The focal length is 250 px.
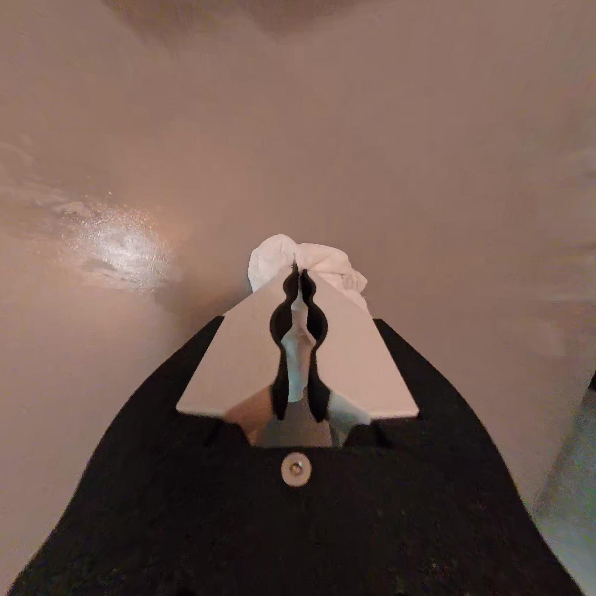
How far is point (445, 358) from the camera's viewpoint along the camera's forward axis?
221 mm

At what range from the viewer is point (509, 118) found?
24.8cm

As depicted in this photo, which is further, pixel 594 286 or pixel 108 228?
pixel 594 286

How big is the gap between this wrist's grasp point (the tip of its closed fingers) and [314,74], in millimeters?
125

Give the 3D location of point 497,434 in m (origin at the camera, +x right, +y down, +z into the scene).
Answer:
(0.208, 0.142, 0.261)

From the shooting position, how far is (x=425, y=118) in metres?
0.20

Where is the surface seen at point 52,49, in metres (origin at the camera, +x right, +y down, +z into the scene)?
(-0.101, -0.103, 0.104)

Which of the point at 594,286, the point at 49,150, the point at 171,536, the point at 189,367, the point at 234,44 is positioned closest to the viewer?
the point at 171,536

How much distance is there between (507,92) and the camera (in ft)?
0.80

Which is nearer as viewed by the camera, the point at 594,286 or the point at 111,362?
the point at 111,362

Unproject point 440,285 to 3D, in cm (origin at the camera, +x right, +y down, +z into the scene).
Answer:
(12.2, -1.1, 21.4)

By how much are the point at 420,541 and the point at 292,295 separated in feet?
0.30

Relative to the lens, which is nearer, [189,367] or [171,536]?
[171,536]

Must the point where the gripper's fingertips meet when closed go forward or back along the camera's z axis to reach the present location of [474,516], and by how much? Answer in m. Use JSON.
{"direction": "back", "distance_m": 0.109}

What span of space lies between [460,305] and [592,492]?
0.48 m

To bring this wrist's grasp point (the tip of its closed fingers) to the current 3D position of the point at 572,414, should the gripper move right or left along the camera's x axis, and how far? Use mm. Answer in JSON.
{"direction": "right", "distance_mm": 372}

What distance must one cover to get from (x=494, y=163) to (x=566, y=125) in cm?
16.6

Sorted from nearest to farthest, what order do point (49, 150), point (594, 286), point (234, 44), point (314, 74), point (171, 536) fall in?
point (171, 536) < point (49, 150) < point (234, 44) < point (314, 74) < point (594, 286)

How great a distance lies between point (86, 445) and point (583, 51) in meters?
0.62

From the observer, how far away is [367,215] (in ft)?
0.58

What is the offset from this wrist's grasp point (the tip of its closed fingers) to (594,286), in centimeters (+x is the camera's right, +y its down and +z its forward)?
(42.0, -0.2, 20.2)

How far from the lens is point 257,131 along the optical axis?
0.14 meters

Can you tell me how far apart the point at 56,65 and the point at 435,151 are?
23.7cm

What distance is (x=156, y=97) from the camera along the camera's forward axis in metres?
0.12

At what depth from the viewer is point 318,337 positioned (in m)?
0.10

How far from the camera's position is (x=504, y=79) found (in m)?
0.24

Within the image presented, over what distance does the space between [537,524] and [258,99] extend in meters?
0.67
